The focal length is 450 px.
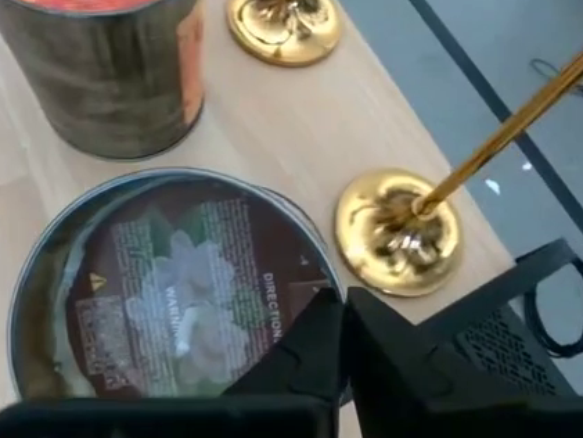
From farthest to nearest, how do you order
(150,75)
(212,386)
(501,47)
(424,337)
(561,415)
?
(501,47), (150,75), (212,386), (424,337), (561,415)

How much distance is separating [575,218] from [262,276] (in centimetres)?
171.4

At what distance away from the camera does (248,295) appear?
0.400ft

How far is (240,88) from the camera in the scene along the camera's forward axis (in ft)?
0.79

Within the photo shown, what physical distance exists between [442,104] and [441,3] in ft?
1.69

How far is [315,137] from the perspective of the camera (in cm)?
23.8

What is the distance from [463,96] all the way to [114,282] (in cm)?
174.3

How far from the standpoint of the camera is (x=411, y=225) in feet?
0.70

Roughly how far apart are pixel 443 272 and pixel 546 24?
2.14 meters

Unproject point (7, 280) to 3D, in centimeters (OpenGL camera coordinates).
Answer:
(-20.4, -4.4, -32.0)

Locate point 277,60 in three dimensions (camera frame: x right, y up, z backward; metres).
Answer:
(-0.008, 0.088, -0.249)

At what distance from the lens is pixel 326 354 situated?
0.07 meters

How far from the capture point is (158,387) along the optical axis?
119 mm

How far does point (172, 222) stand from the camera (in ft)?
0.40

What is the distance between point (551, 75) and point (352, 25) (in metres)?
1.87

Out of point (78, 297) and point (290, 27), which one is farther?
point (290, 27)

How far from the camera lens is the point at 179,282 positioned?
0.12 metres

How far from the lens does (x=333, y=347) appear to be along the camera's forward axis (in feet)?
0.24

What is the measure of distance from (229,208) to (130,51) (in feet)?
0.24

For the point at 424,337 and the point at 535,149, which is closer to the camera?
the point at 424,337

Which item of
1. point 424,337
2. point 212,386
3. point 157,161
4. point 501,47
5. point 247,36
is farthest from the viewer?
point 501,47

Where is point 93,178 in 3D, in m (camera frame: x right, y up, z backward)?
(-0.092, 0.019, -0.207)

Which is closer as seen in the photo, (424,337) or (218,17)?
(424,337)
